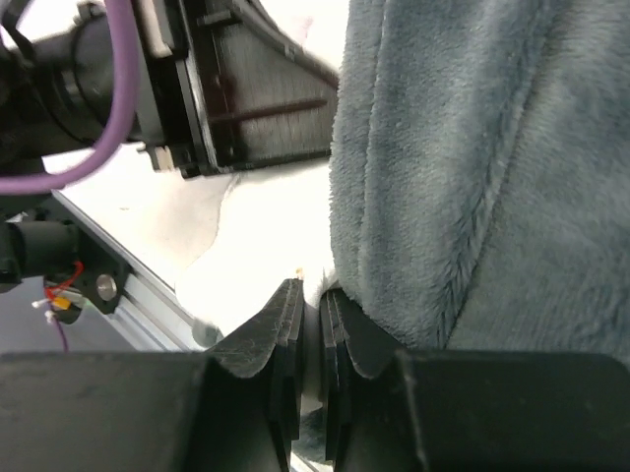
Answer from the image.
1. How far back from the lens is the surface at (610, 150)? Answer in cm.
7.5
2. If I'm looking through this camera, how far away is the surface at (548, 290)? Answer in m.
0.082
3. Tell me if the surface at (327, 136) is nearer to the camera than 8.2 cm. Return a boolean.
False
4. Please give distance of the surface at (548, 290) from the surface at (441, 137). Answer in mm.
41
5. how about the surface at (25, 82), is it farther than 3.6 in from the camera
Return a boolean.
True
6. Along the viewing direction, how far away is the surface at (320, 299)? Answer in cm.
11.6
